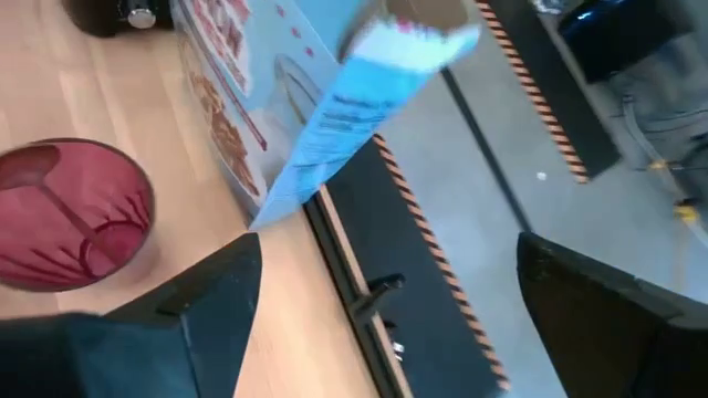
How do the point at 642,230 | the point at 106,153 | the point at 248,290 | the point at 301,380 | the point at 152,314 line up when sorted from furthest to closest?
the point at 642,230 > the point at 301,380 > the point at 106,153 > the point at 248,290 > the point at 152,314

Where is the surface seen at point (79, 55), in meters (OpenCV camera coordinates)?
(-0.291, -0.150, 0.376)

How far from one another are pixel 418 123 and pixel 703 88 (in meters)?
1.57

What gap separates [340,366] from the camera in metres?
0.38

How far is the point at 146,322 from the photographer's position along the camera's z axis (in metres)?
0.06

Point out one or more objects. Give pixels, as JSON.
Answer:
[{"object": "tumbler", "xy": [66, 216]}]

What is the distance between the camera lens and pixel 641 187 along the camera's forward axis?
188.1cm

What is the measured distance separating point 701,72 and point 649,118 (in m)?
0.28

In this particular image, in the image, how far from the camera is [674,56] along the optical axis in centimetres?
182.3

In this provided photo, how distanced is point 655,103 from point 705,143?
1.070ft

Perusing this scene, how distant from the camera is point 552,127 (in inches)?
68.34

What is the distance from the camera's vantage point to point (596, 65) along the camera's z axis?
6.374ft

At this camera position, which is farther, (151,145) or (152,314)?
(151,145)

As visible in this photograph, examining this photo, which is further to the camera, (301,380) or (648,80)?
(648,80)

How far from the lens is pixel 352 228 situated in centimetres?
40.5

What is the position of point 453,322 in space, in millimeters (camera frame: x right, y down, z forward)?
(117, 146, 419)

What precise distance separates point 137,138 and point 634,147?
7.905ft

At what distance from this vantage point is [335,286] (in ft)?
1.30
